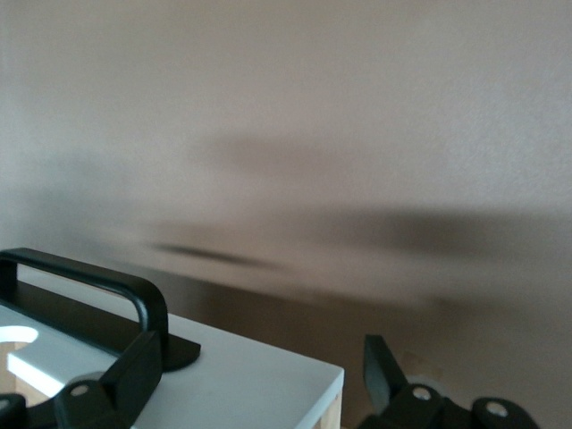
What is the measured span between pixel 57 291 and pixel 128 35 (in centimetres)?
28.9

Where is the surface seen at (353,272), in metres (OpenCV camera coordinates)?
(0.051, 0.044, 0.273)

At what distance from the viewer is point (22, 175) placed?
0.518 m

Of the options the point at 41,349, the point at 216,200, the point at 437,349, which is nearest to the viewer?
the point at 41,349

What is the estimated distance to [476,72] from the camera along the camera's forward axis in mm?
220

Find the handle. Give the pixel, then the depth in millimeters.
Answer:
[99, 280], 173 millimeters

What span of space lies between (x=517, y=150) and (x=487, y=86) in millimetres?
45

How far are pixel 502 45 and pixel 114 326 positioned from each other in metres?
0.283

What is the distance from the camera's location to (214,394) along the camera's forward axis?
0.147 metres

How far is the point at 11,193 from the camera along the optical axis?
54.1cm

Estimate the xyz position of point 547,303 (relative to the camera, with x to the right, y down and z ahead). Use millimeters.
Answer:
(161, 54, 212)

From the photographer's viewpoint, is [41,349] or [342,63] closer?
[41,349]

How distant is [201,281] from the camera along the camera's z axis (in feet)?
1.163

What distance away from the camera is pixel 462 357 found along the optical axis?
239 mm

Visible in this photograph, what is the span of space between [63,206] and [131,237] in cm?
14.8

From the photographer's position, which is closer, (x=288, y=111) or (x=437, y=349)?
(x=437, y=349)

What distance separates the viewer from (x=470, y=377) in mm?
237

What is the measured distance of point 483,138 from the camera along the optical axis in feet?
0.727
